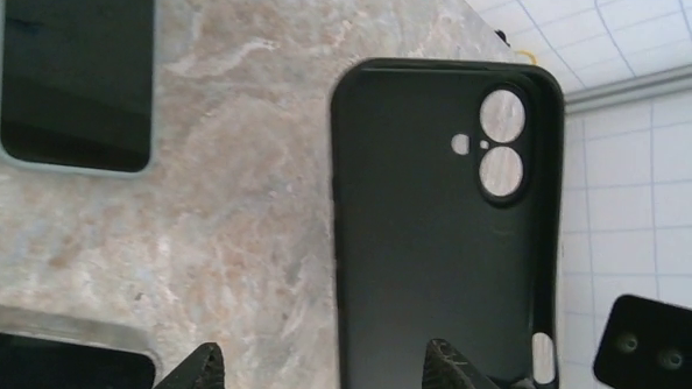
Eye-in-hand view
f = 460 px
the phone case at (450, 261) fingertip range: 6 cm.
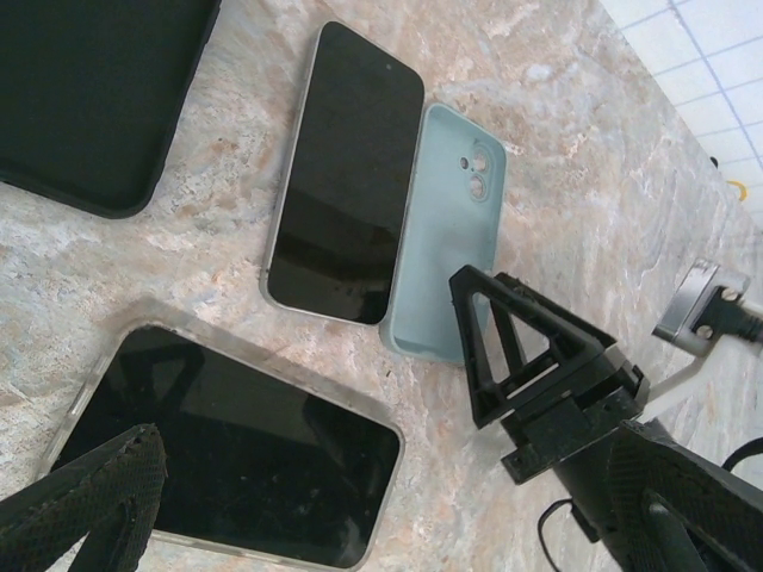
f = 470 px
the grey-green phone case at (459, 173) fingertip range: 23 cm.
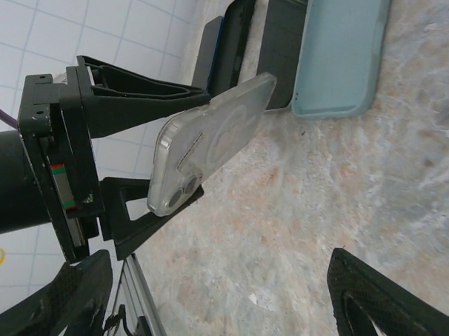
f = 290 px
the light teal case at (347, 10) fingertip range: 23 cm.
